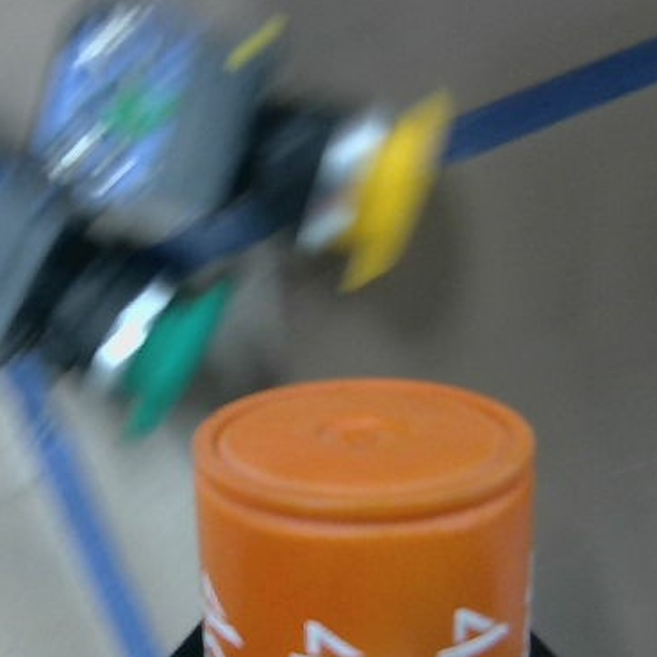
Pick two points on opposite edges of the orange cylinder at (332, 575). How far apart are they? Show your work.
Physical size: about 4.4 cm
Endpoints: (202, 575), (531, 575)
Size in pixels = 531 - 202 = 329 px
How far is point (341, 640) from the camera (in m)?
0.096
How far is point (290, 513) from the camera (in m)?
0.096
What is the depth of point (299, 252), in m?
0.205
